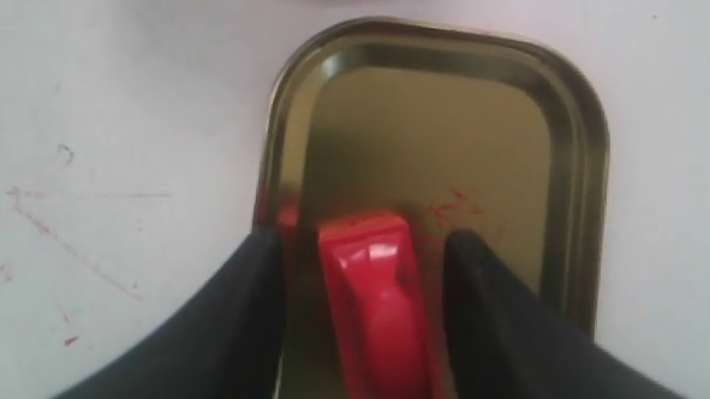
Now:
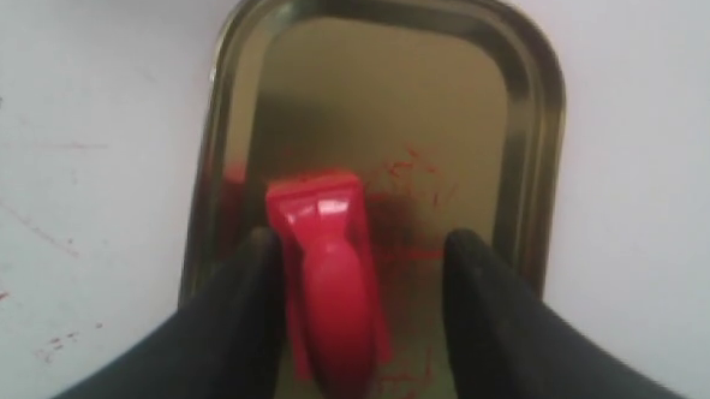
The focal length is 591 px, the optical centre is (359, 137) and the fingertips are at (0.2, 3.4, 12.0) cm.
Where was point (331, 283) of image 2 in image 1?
[384, 329]
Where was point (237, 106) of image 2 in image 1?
[290, 154]
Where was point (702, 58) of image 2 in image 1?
out of view
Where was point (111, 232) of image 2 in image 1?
[173, 276]
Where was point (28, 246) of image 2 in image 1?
[97, 292]
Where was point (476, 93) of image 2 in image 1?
[519, 133]
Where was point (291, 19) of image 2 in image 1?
[339, 70]
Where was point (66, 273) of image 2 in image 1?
[132, 316]
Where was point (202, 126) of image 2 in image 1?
[257, 175]
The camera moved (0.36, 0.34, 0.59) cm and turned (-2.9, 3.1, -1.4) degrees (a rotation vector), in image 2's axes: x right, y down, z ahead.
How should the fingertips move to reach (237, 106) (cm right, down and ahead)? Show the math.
Same point in image 1: (290, 154)
Lens distortion: small
Without the rotation = (290, 154) rotated by (2.9, -3.1, 1.4) degrees = (257, 122)
Shift in x = 257 − 237 = 20 px
Pixels from centre = 257 − 359 = -102 px
Depth = (focal length × move right − pixels from centre × move ahead) / shift = (591 × 0.36 − (-102) × 0.59) / 20 = (212.76 − (-60.18)) / 20 = 272.94 / 20 = 13.6 cm
Right of the camera = (x − centre x) × depth / focal length = (237 − 359) × 13.6 / 591 = -2.8 cm
Down from the camera = (y − centre y) × depth / focal length = (106 − 137) × 13.6 / 591 = -0.7 cm
Offset = (right, down, depth) − fingertips = (-2.8, -0.7, 13.6) − (0.2, 3.4, 12.0) = (-3.0, -4.1, 1.6) cm
If I closed now, would that point be between the fingertips? no
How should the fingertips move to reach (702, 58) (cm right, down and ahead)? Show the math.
Same point in image 1: out of view, so can't triangulate
Depth ≈ 15.8 cm
Right of the camera = (x − centre x) × depth / focal length = (702 − 359) × 15.8 / 591 = 9.2 cm
Down from the camera = (y − centre y) × depth / focal length = (58 − 137) × 15.8 / 591 = -2.1 cm
Offset = (right, down, depth) − fingertips = (9.2, -2.1, 15.8) − (0.2, 3.4, 12.0) = (9.0, -5.5, 3.8) cm
If I closed now, would that point be between the fingertips? no
